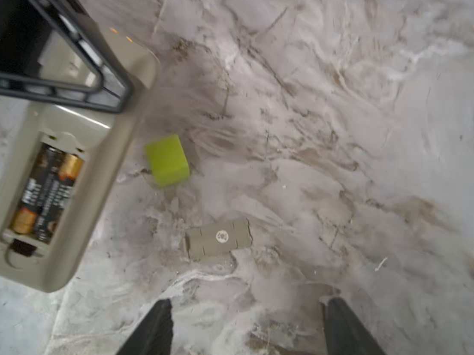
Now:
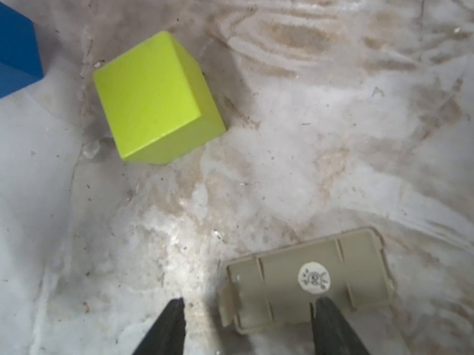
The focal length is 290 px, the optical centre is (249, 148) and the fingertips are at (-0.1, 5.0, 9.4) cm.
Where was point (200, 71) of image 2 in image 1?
[181, 150]
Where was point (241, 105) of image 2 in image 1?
[197, 166]
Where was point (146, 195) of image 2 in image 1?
[148, 201]
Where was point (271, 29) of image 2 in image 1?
[212, 138]
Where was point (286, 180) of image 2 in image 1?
[213, 198]
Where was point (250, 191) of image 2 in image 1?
[198, 201]
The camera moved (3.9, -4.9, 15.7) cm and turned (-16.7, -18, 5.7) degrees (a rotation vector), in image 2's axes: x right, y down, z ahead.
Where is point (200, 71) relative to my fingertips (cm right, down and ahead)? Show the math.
Same point in image 1: (181, 150)
Lens distortion: small
Corrected for the turn = (181, 150) rotated by (16.7, 18, -5.7) degrees = (269, 66)
Disparity in x = 269 − 200 = 69 px
Pixels from centre = 269 − 249 = 20 px
Depth = (focal length × move right − pixels from centre × move ahead) / disparity = (290 × 3.9 − 20 × 15.7) / 69 = (1131 − 314) / 69 = 817 / 69 = 11.8 cm
Right of the camera ≈ -2.0 cm
Down from the camera ≈ -2.9 cm
Offset = (right, down, depth) − fingertips = (-2.0, -2.9, 11.8) − (-0.1, 5.0, 9.4) = (-1.9, -7.9, 2.4) cm
Would closing now pinch that exact spot? no
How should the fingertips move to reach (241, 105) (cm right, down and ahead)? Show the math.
Same point in image 1: (197, 166)
Lens distortion: small
Corrected for the turn = (197, 166) rotated by (16.7, 18, -5.7) degrees = (287, 80)
Disparity in x = 287 − 241 = 46 px
Pixels from centre = 287 − 249 = 38 px
Depth = (focal length × move right − pixels from centre × move ahead) / disparity = (290 × 3.9 − 38 × 15.7) / 46 = (1131 − 596.6) / 46 = 534.4 / 46 = 11.6 cm
Right of the camera = (x − centre x) × depth / focal length = (241 − 249) × 11.6 / 290 = -0.3 cm
Down from the camera = (y − centre y) × depth / focal length = (105 − 148) × 11.6 / 290 = -1.7 cm
Offset = (right, down, depth) − fingertips = (-0.3, -1.7, 11.6) − (-0.1, 5.0, 9.4) = (-0.2, -6.7, 2.2) cm
Would closing now pinch that exact spot? no
